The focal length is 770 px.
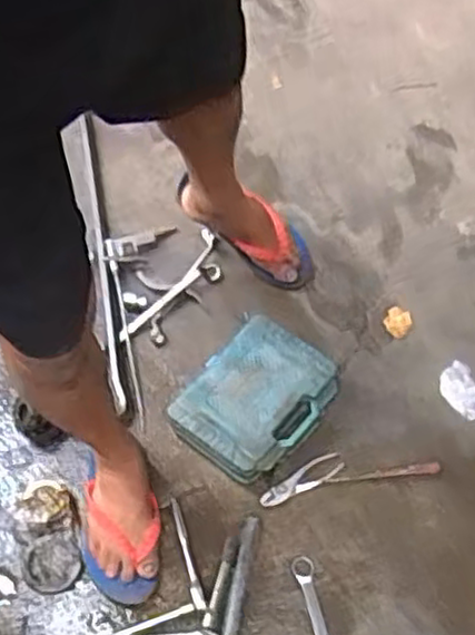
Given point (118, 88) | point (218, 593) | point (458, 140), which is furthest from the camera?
point (458, 140)

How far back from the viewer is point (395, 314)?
4.307 feet

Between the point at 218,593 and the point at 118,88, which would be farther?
the point at 218,593

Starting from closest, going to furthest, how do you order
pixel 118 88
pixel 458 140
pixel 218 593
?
pixel 118 88
pixel 218 593
pixel 458 140

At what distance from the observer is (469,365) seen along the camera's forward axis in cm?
124.4

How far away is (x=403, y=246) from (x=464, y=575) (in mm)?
580

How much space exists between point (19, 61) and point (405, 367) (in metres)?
0.857

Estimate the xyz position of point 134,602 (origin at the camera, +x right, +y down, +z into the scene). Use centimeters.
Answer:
(-15.0, 40.8, 104.9)

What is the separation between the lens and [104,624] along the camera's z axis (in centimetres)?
103.1

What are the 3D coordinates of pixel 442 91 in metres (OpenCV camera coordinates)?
(0.378, -0.395, 1.525)

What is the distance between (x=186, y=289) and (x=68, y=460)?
0.349m

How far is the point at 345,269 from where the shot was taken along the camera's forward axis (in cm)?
135.9

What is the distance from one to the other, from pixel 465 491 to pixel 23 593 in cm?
67.1

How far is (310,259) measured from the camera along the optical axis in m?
1.364

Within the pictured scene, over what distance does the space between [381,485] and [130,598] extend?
413mm

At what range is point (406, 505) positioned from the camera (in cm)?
112.7

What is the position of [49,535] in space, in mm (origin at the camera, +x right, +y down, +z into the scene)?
(-276, 320, 1091)

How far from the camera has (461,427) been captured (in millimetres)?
1192

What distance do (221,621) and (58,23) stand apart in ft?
2.516

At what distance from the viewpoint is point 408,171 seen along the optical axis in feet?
4.762

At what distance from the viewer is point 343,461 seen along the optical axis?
3.840ft

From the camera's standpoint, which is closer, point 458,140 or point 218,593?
point 218,593
